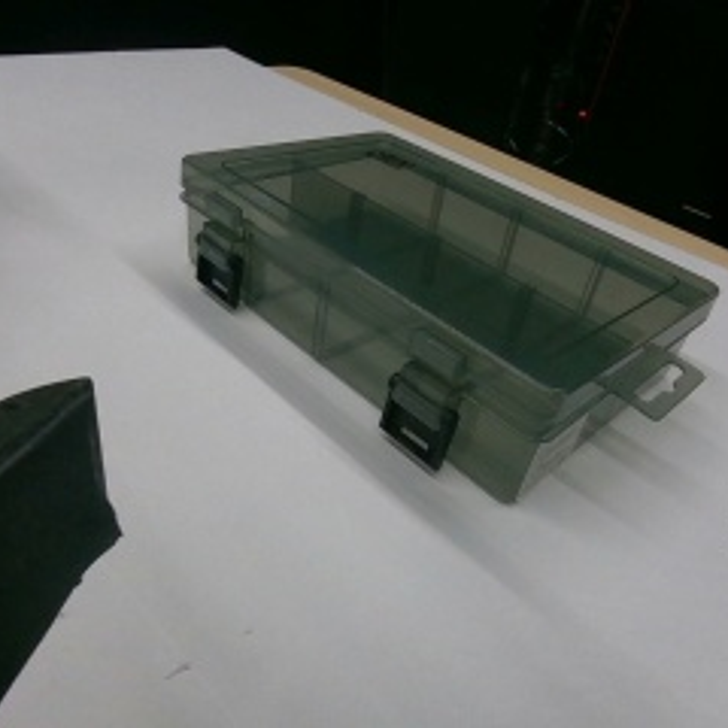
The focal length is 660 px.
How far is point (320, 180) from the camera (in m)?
0.32
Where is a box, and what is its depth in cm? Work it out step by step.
Location: (498, 320)
Opposite edges: (184, 196), (661, 416)
Span in the image = √((661 − 184)² + (416 − 196)²) = 525 px
True span ≈ 21.0 cm
Distance from the camera = focal length × true span / span in the image = 660 × 21.0 / 525 = 26.4 cm
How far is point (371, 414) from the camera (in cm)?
24.6
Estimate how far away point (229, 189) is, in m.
0.27
